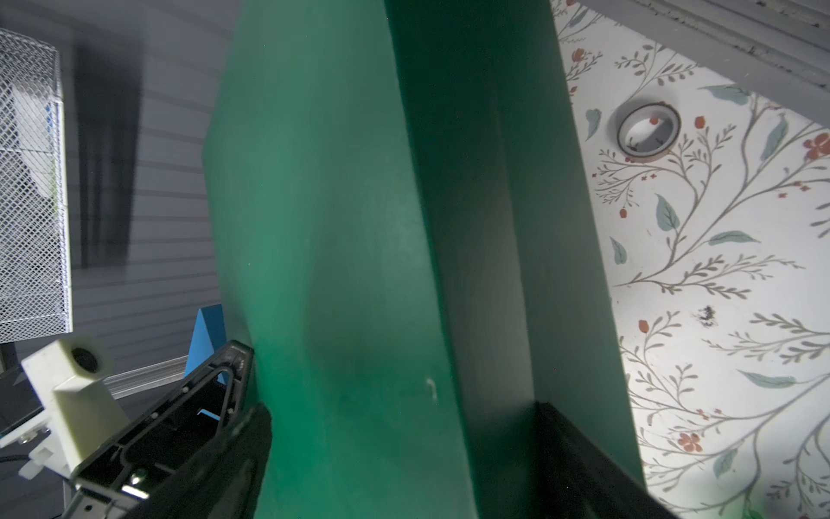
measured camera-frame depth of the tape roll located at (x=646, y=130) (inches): 10.5
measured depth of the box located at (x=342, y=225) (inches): 3.5
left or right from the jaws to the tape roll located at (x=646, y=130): right
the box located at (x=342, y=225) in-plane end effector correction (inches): 0.8 left, 2.2 up
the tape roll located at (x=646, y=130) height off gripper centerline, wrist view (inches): 2.5 up
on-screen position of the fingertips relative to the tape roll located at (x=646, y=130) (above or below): below
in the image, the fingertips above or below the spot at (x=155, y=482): above
